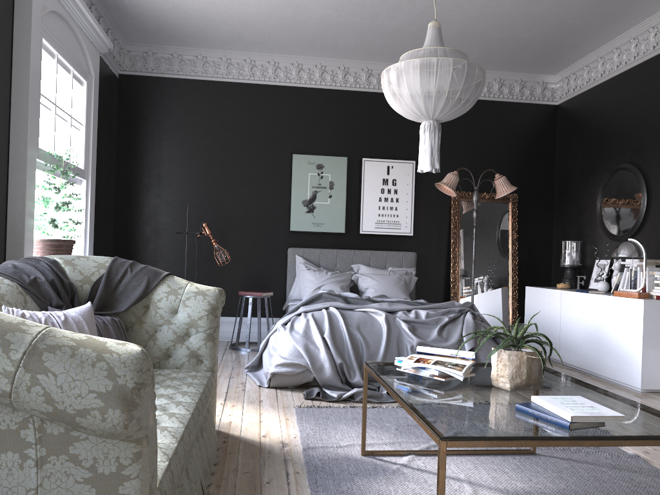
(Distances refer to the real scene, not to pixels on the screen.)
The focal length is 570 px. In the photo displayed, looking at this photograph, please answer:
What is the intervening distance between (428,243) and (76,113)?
188 inches

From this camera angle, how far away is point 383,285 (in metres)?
7.27

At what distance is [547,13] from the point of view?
20.4ft

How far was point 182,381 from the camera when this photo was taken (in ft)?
10.5

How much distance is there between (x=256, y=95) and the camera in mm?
7812

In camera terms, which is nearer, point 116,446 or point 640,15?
point 116,446

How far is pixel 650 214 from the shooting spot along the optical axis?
6.29 meters

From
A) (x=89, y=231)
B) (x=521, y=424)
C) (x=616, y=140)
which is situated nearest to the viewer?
(x=521, y=424)

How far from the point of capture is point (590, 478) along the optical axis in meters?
3.15

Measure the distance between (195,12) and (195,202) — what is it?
2.40 meters

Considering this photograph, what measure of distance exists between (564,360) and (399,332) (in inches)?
102

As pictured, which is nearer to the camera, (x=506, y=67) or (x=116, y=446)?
(x=116, y=446)

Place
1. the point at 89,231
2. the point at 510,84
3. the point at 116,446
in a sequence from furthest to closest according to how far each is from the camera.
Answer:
the point at 510,84, the point at 89,231, the point at 116,446

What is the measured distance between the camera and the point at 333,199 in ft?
25.9

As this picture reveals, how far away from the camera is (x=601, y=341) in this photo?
19.7ft

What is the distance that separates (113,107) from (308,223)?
294 cm

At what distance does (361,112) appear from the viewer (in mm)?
7988

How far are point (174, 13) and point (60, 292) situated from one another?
441 centimetres

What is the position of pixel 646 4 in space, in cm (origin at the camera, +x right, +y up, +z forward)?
(327, 263, 592)

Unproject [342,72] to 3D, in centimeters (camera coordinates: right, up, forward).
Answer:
(17, 257, 788)

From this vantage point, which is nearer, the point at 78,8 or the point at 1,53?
the point at 1,53

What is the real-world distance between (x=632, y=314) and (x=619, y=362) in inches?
20.8

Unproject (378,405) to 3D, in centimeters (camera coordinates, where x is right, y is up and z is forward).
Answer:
(38, -117, 457)
